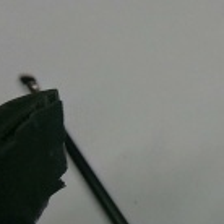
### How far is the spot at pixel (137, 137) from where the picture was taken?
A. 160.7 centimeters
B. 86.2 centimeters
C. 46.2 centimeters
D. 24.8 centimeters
D.

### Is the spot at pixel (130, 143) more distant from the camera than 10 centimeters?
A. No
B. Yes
B.

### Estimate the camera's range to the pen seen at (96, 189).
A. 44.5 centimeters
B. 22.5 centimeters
B.

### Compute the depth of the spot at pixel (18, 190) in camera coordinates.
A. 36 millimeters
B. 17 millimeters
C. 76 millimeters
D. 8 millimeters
C.

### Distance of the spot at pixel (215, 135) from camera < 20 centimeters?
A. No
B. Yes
A.

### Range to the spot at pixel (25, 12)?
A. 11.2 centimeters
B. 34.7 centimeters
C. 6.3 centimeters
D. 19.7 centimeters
B.

